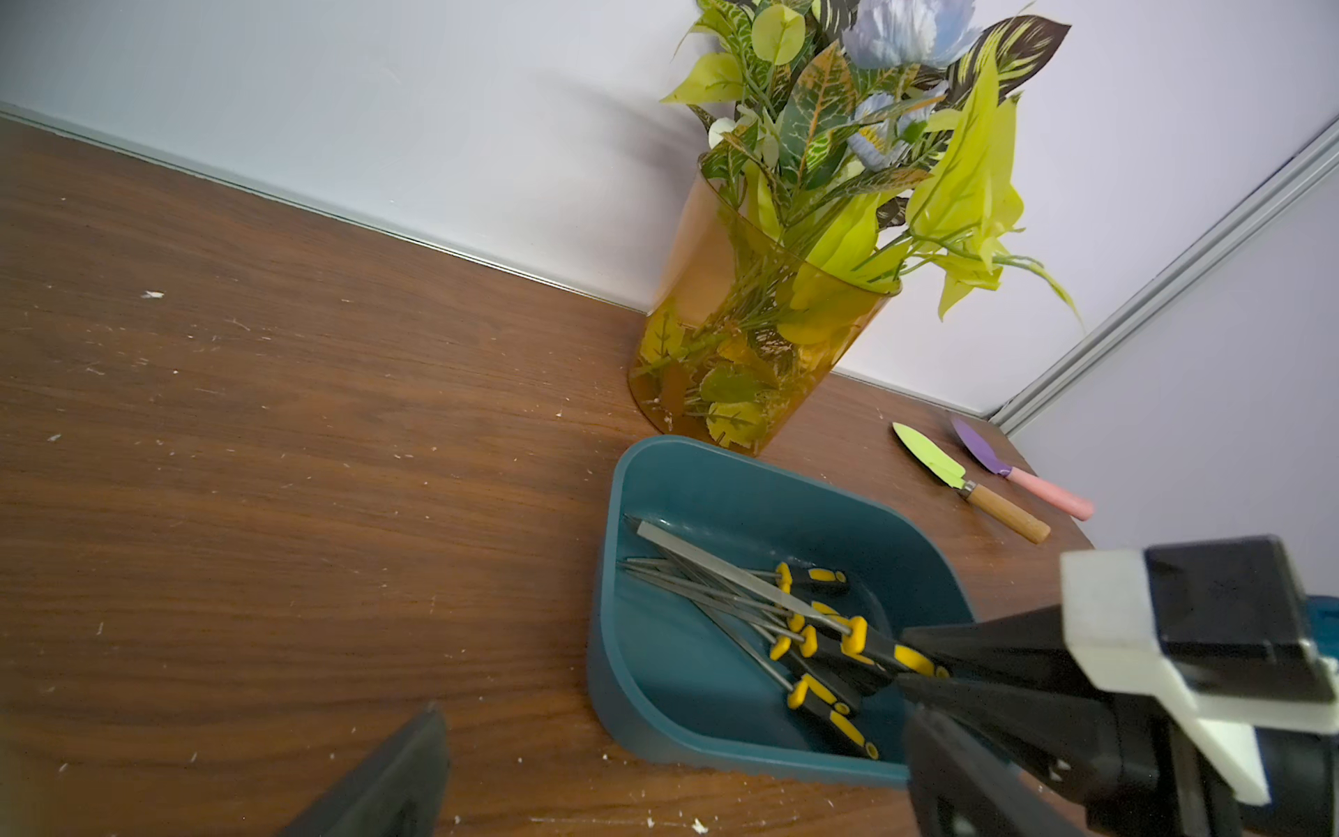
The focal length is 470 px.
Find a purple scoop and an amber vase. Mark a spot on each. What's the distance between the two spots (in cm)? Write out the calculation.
Purple scoop: at (978, 446), depth ≈ 65.1 cm
Amber vase: at (755, 323), depth ≈ 32.9 cm
Gap across the image ≈ 37.5 cm
Depth gap = 65.1 − 32.9 = 32.2 cm
Straight-line distance = √(gap across the image² + depth gap²) = √(37.5² + 32.2²) = 49.4 cm
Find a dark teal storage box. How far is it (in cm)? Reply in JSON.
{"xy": [685, 702], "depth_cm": 25.4}
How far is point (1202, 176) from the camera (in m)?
0.546
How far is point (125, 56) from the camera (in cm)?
32.6
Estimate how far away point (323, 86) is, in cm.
35.5
